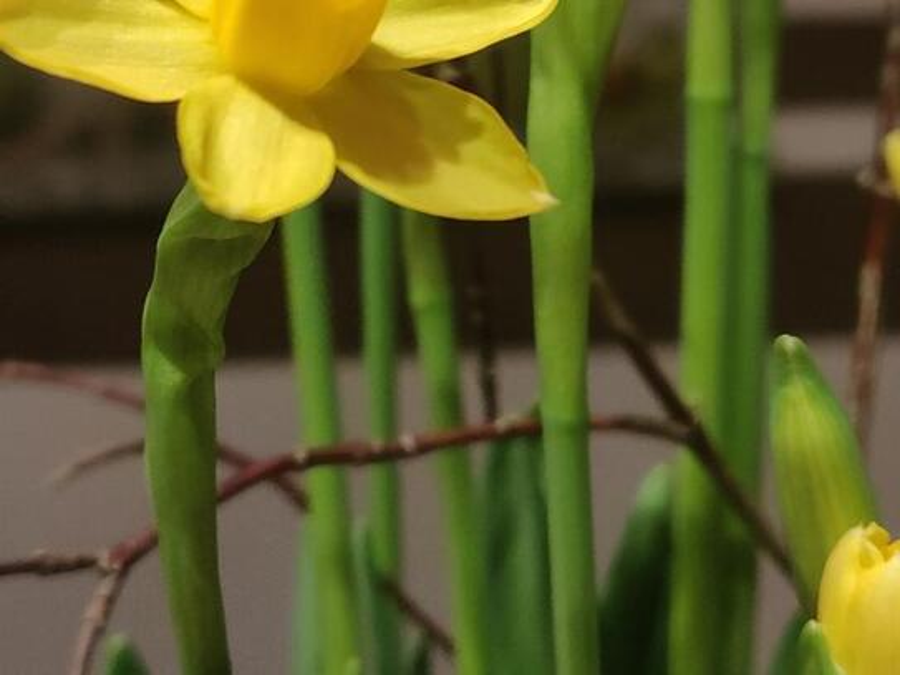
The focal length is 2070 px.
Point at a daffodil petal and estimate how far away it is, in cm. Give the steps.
Position in the image: (428, 146)
Edges: (315, 97), (552, 203)
Apparent span = sqrt((552 - 315)^2 + (203 - 97)^2) = 260 px
True span: about 2.5 cm
Depth = focal length * true span / apparent span = 2070 * 2.5 / 260 = 19.9 cm
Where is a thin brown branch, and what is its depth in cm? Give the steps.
Position in the image: (687, 420)
Edges: (594, 274), (789, 576)
Apparent span = sqrt((789 - 594)^2 + (576 - 274)^2) = 359 px
True span: about 4.3 cm
Depth = focal length * true span / apparent span = 2070 * 4.3 / 359 = 24.8 cm
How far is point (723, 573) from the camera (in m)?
0.27
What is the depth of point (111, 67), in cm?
19.3
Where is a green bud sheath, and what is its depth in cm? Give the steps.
Position in the image: (814, 465)
Edges: (794, 339), (811, 607)
Apparent span = sqrt((811 - 794)^2 + (607 - 339)^2) = 269 px
True span: about 3.0 cm
Depth = focal length * true span / apparent span = 2070 * 3.0 / 269 = 23.1 cm
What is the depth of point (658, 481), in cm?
28.3
